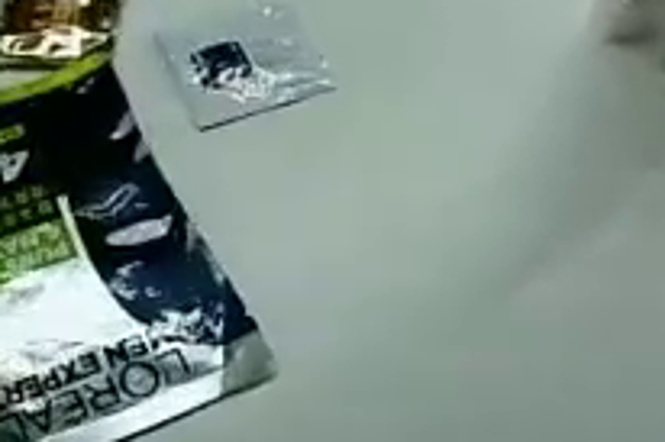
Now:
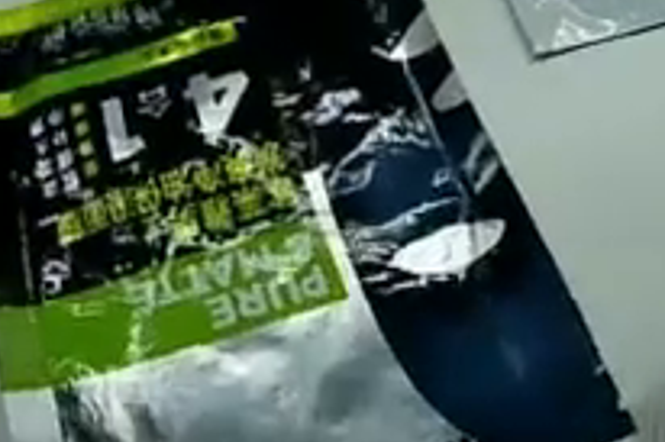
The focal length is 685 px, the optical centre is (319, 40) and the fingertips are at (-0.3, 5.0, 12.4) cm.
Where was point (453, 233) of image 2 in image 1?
[142, 224]
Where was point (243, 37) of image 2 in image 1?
[27, 132]
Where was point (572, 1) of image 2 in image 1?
[228, 95]
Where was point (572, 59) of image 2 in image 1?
[225, 128]
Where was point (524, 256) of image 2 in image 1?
[183, 235]
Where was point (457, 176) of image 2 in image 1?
[145, 195]
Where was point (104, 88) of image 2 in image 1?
out of view
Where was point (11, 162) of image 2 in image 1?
out of view
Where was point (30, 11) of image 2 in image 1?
out of view
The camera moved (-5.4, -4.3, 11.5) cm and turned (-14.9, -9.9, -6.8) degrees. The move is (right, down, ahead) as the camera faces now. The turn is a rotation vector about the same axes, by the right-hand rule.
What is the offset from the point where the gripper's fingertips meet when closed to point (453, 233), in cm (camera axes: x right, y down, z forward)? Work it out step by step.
Same point in image 1: (142, 224)
Lens distortion: small
Without the rotation = (142, 224) rotated by (14.9, 9.9, 6.8) degrees = (259, 25)
Parallax in y = 25 - 233 = -208 px
Pixels from centre = 25 - 40 = -15 px
Depth = (focal length × move down - pixels from centre × move ahead) / parallax = (685 × (-4.3) - (-15) × 11.5) / (-208) = (-2945.5 - (-172.5)) / (-208) = -2773 / (-208) = 13.3 cm
Right of the camera ≈ 2.7 cm
Down from the camera ≈ 4.0 cm
From the fingertips = (right, down, depth) - fingertips = (2.7, 4.0, 13.3) - (-0.3, 5.0, 12.4) = (3.0, -1.0, 0.9) cm
Between the fingers? maybe
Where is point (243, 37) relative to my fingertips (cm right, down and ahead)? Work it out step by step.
Same point in image 1: (27, 132)
Lens distortion: too large to triangulate
Depth ≈ 16.2 cm
Right of the camera = (x - centre x) × depth / focal length = (243 - 319) × 16.2 / 685 = -1.8 cm
Down from the camera = (y - centre y) × depth / focal length = (37 - 40) × 16.2 / 685 = -0.1 cm
From the fingertips = (right, down, depth) - fingertips = (-1.8, -0.1, 16.2) - (-0.3, 5.0, 12.4) = (-1.5, -5.1, 3.8) cm
Between the fingers? no
